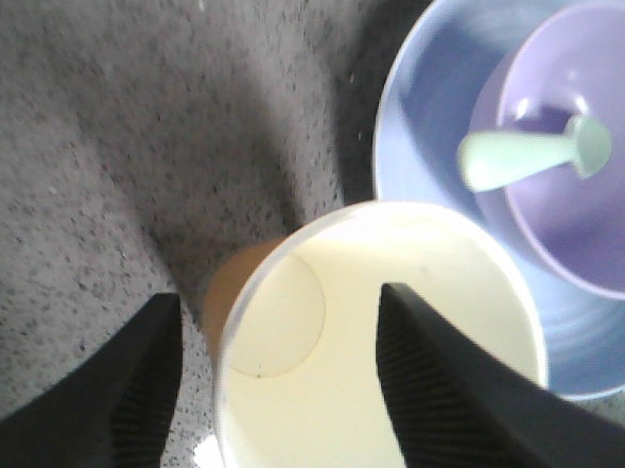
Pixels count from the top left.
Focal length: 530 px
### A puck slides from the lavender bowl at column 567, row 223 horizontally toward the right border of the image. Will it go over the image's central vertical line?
no

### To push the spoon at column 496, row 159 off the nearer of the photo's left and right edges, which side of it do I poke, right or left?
left

